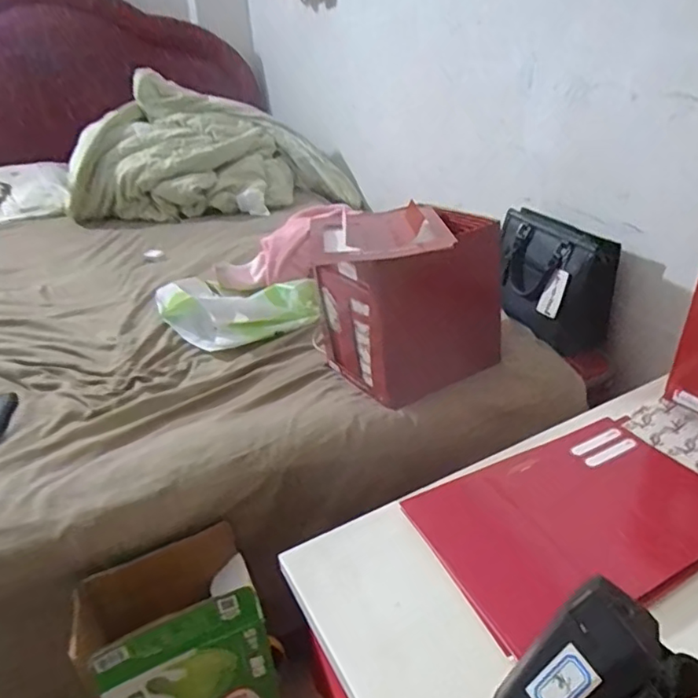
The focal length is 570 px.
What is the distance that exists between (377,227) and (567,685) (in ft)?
2.578

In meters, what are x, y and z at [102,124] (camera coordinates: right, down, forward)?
(-0.703, -0.641, 1.753)

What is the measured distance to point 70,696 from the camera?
2.450 ft

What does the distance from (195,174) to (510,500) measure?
1.517 meters

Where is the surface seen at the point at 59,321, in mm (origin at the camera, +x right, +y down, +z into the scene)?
(-601, -54, 1252)

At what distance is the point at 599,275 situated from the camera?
38.55 inches

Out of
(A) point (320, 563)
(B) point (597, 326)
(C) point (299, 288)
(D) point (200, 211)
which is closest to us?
(A) point (320, 563)

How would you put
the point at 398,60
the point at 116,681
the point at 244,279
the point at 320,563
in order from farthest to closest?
the point at 398,60 > the point at 244,279 > the point at 116,681 > the point at 320,563

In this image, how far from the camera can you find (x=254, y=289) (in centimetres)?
127.5

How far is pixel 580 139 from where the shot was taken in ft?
3.390

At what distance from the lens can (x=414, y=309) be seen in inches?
35.08

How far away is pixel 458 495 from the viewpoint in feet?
1.759

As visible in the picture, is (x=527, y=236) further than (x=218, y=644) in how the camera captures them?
Yes

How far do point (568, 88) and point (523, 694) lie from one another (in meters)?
1.080

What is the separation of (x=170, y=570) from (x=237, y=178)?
4.152 ft

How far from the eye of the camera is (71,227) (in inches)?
67.93

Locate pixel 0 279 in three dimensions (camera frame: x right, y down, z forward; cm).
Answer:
(-85.4, -16.7, 149.6)

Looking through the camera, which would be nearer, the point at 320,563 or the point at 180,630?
the point at 320,563

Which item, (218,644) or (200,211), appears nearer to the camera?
(218,644)

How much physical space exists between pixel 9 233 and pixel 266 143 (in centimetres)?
78.2

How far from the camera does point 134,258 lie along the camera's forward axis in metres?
1.549

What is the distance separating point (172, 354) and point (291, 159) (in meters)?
1.045

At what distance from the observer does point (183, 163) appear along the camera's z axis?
1.722 m
